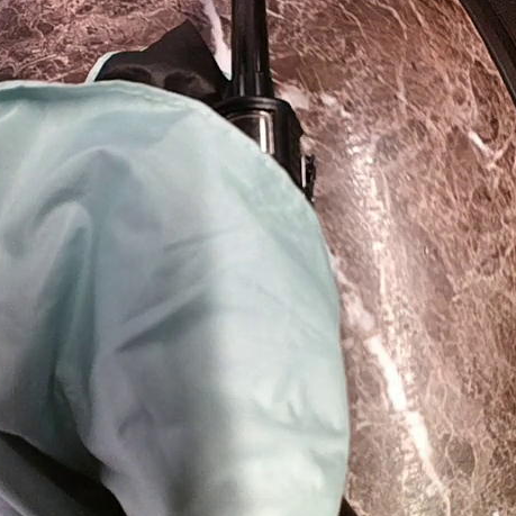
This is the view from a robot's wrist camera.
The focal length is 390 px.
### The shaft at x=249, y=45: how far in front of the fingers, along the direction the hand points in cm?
Approx. 2.6cm.

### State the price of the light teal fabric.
Can't tell from a photo.

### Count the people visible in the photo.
There are no people visible in the photo.

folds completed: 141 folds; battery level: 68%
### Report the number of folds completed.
The number of folds completed is 141.

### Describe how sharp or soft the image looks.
The image looks somewhat soft, with little fine detail in the fabric.

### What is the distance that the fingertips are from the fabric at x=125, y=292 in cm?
Approx. 6.8cm.

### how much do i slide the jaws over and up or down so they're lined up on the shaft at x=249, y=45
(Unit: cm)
0.2cm to the right, 9.9cm up.

